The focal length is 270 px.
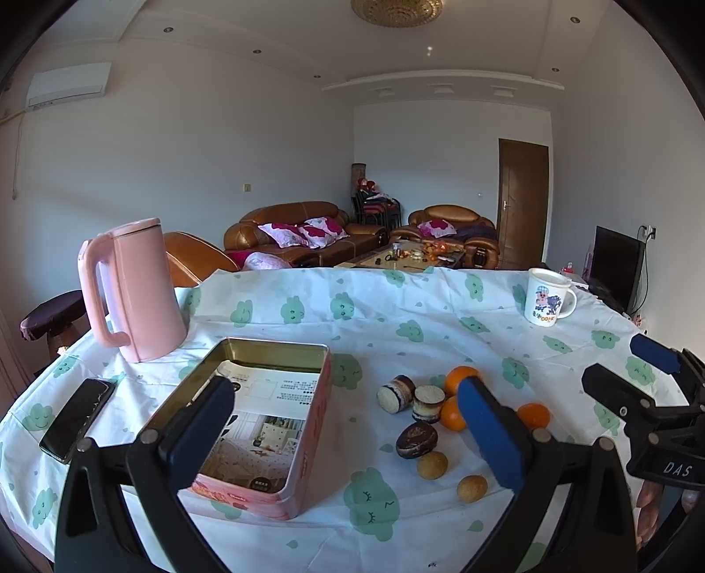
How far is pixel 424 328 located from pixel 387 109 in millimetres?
4967

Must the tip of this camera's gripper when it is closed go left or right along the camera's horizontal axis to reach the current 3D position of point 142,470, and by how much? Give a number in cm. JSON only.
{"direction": "left", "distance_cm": 5.4}

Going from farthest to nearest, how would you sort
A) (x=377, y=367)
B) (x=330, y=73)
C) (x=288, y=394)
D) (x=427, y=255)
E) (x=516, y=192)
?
1. (x=516, y=192)
2. (x=330, y=73)
3. (x=427, y=255)
4. (x=377, y=367)
5. (x=288, y=394)

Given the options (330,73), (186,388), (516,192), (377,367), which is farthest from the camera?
(516,192)

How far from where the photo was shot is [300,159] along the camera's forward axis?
11.078 ft

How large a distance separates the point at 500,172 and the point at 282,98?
3489 millimetres

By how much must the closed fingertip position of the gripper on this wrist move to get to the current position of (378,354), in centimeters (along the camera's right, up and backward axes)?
(4.8, -4.1, -24.6)

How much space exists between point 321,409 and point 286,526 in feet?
0.414

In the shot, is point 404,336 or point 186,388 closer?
point 186,388

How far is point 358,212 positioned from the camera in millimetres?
4351

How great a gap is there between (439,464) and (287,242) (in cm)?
249.9

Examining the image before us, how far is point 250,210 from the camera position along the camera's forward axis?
112.83 inches

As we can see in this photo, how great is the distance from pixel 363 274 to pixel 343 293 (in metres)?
0.057

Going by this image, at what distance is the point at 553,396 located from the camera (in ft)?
0.850

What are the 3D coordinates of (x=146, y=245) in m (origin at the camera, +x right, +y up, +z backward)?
(-0.299, 0.084, -0.320)

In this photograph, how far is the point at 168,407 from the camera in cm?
21.1

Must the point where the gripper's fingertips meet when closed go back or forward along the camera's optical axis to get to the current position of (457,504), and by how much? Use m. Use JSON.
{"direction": "forward", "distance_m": 0.032}

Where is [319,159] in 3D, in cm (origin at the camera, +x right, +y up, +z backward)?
(-39.1, 217.6, -372.7)

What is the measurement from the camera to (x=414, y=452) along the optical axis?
0.207 meters

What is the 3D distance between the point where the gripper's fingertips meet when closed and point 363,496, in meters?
0.136

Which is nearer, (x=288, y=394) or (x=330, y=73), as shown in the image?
(x=288, y=394)

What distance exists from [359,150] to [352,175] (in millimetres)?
513

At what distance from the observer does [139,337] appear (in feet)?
1.087

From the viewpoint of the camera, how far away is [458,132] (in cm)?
353.3

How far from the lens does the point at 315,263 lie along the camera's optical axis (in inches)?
99.09

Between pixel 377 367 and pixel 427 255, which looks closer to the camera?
pixel 377 367

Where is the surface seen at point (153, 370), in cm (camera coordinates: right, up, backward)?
(-28.8, -10.3, -32.1)
